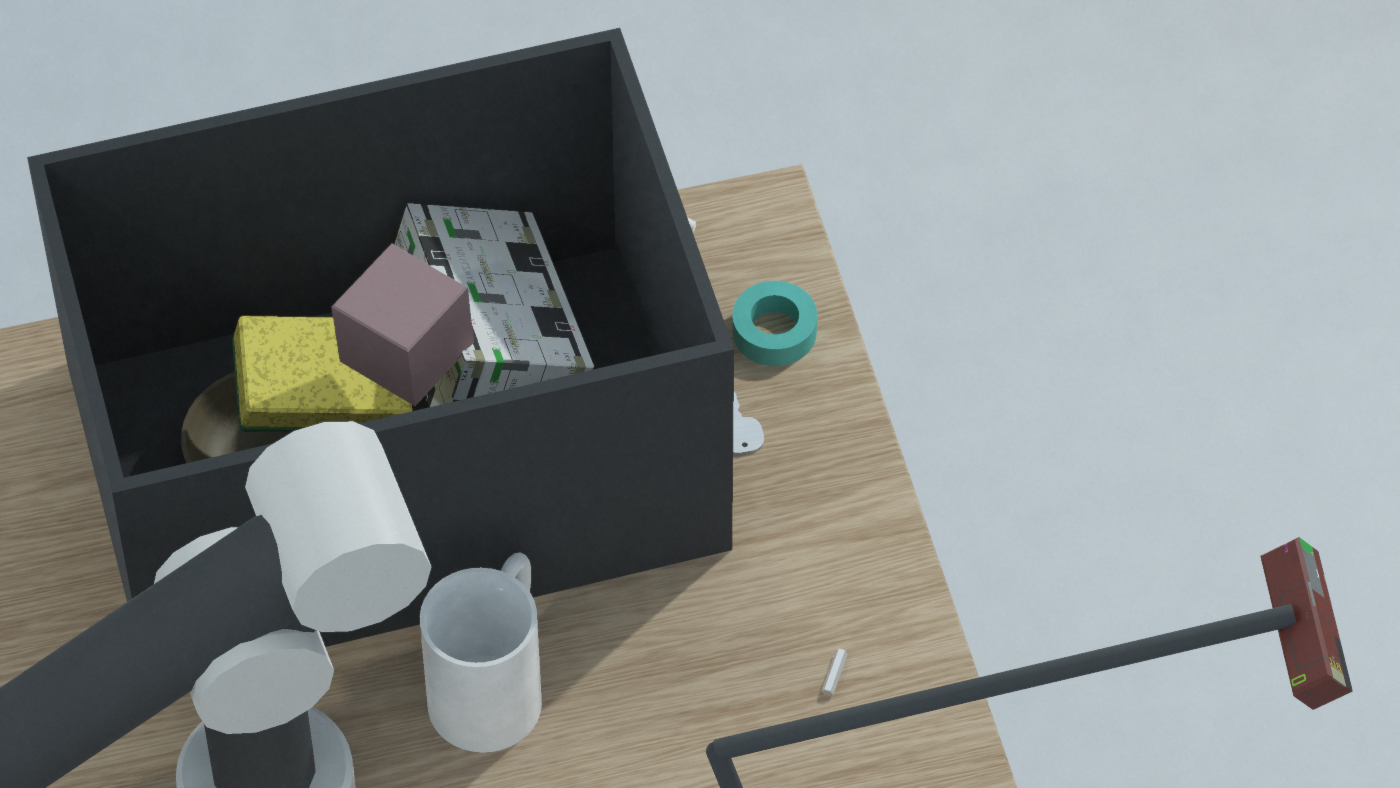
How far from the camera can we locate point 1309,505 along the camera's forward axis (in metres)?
3.882

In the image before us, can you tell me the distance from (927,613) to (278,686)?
46.6 centimetres

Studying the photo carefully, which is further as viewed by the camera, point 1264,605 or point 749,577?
point 1264,605

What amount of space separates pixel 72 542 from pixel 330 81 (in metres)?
1.260

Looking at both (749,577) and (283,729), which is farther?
(749,577)

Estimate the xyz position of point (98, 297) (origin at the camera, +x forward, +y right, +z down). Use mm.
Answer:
(2964, -387, -62)

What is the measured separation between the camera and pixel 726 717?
2.870 meters

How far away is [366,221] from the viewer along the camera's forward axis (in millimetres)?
2979

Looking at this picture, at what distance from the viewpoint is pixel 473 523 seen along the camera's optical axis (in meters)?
2.834

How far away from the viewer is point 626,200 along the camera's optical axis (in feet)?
9.790

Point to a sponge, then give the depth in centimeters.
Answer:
(300, 377), 289.1 centimeters

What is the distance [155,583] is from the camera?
2651 millimetres

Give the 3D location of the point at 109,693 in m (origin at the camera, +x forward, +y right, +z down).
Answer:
(2.630, -0.337, 0.171)

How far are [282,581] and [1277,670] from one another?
1384mm

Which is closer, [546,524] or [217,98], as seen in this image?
[546,524]

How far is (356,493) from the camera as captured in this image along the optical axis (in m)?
2.596

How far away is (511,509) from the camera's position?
2.834m

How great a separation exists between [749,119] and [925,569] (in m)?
1.244
